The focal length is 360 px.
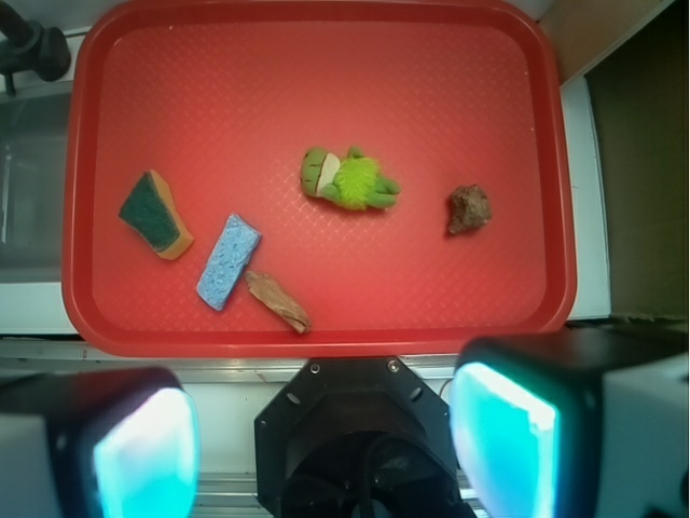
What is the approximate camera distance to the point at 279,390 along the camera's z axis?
0.277 metres

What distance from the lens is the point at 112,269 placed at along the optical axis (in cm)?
28.1

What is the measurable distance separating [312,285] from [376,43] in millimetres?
214

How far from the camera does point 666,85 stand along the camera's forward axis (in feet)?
0.734

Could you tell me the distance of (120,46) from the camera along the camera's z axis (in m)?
0.292

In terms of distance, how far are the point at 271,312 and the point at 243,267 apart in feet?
0.137

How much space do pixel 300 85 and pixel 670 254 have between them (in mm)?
315

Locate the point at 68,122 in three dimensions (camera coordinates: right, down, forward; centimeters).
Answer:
(-22.8, -12.4, 29.4)

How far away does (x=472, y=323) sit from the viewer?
0.933 feet

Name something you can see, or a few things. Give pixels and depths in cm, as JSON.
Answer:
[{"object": "white counter", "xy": [588, 194], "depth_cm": 29.9}, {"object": "red tray", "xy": [325, 65], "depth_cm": 29.5}]

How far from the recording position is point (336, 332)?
0.277 metres

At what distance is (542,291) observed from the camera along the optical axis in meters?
0.288

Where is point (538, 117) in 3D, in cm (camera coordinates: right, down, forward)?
(18.2, -12.7, 29.5)

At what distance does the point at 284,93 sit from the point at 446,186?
15.6 cm

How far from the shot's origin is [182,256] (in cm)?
28.2
